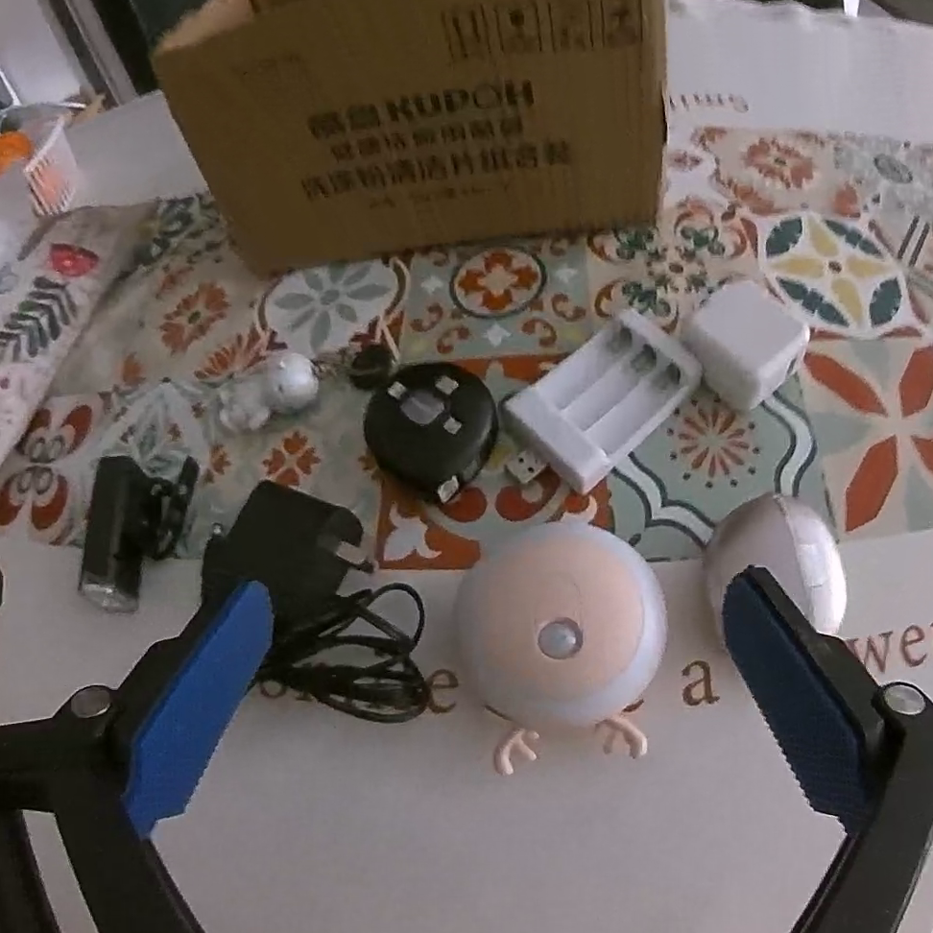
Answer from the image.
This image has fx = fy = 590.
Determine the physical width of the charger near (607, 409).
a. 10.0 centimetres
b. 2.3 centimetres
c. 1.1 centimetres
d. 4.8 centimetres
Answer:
d. 4.8 centimetres
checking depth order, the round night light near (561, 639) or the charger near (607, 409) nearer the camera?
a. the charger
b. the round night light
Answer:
b. the round night light
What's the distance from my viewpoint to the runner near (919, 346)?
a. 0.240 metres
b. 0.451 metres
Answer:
a. 0.240 metres
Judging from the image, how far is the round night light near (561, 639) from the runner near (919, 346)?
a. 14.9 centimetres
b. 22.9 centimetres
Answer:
b. 22.9 centimetres
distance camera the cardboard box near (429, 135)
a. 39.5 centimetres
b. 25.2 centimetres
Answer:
b. 25.2 centimetres
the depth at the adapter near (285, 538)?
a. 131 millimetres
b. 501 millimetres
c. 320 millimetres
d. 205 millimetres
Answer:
d. 205 millimetres
